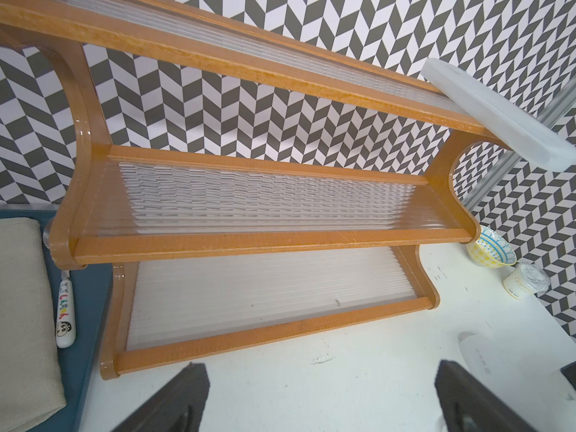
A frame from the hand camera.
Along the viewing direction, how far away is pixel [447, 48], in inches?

Maybe 15.9 in.

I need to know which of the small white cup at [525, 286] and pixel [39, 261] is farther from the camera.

Probably the small white cup at [525, 286].

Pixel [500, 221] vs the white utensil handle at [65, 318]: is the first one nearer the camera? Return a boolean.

False

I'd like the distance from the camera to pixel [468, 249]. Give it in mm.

573 mm, roughly.

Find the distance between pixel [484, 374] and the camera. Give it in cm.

Somewhere near 37.2 cm.

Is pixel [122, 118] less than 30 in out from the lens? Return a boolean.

True

